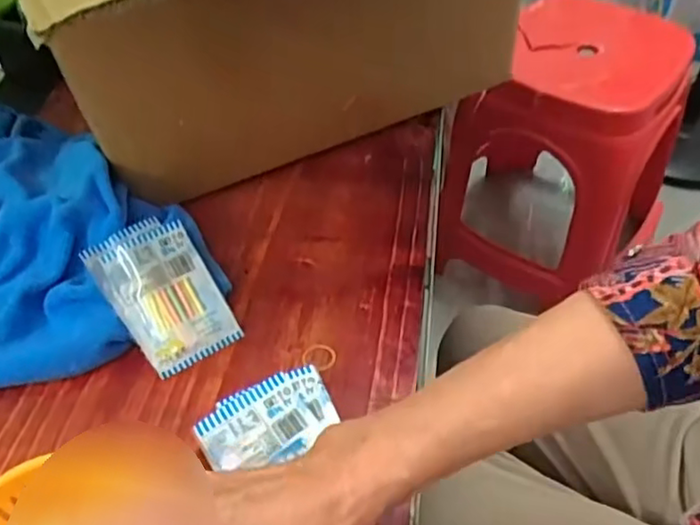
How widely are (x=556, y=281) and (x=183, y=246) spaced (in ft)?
2.476

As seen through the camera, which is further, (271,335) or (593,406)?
(271,335)

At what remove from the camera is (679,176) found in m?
1.332

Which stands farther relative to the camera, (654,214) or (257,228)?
(654,214)

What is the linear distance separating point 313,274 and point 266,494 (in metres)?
0.255

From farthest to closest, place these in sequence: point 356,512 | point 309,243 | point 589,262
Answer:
point 589,262, point 309,243, point 356,512

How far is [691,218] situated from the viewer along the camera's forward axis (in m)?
1.350

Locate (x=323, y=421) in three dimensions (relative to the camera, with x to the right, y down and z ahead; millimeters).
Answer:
(-17, 103, 415)

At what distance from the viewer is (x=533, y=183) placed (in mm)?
1399

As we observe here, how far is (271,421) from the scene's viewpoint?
41.6 cm

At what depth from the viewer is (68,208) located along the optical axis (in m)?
0.477

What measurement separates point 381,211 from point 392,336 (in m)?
0.128

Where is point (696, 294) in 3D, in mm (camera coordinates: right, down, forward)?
(155, 15, 287)

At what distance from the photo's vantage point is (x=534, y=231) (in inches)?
50.60

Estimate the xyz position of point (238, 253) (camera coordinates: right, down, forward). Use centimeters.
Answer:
(-9.3, -0.8, 53.4)

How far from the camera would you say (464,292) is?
1.265 meters

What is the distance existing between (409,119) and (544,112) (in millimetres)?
393

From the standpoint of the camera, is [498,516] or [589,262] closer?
[498,516]

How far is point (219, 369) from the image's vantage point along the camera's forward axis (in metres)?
0.462

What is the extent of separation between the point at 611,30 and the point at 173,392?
0.857 meters

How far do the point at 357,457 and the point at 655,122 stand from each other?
2.538 feet

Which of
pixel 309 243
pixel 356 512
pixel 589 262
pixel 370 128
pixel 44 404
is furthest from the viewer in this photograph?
pixel 589 262

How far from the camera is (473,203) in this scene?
1442 mm
